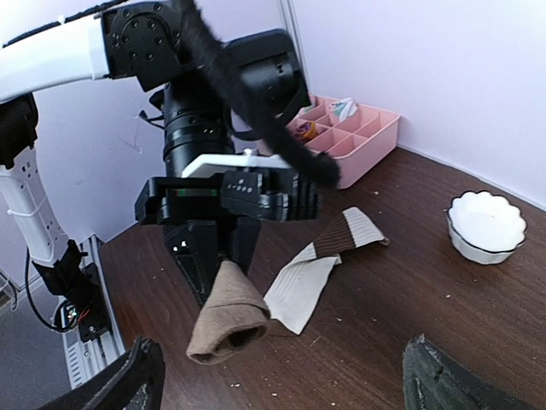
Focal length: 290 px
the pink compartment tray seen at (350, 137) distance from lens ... 58.8 cm.
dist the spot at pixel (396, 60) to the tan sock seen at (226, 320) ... 62.3 cm.
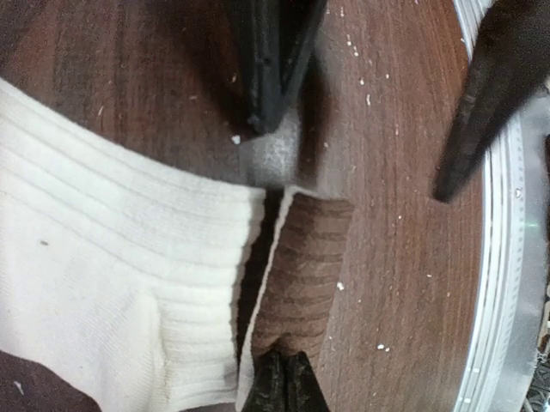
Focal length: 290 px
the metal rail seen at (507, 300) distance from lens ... 23.3 cm.
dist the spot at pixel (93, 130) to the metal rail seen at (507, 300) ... 35.5 cm.
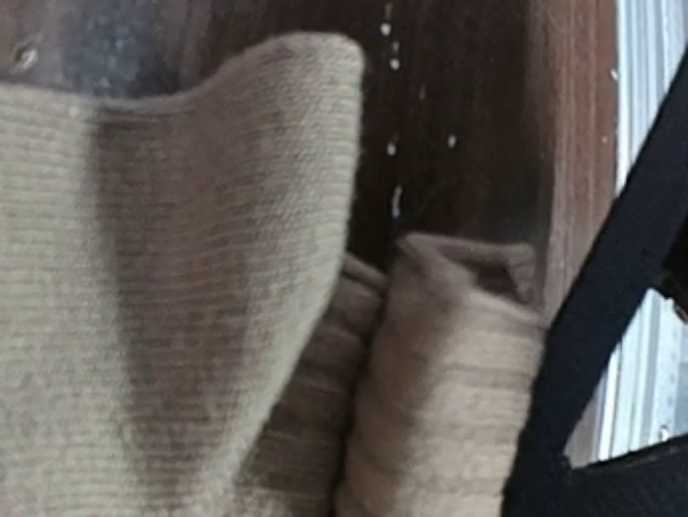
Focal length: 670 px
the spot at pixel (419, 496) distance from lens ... 7.9 cm.
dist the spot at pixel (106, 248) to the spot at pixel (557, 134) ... 14.2 cm.
